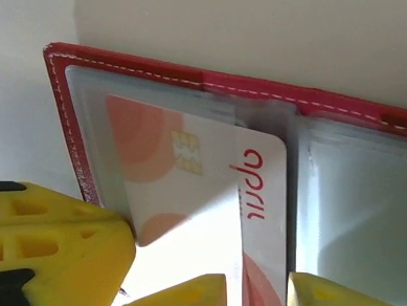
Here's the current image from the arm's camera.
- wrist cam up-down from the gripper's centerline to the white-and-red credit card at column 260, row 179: up by 2.2 centimetres
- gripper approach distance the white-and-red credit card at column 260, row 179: 1.4 centimetres
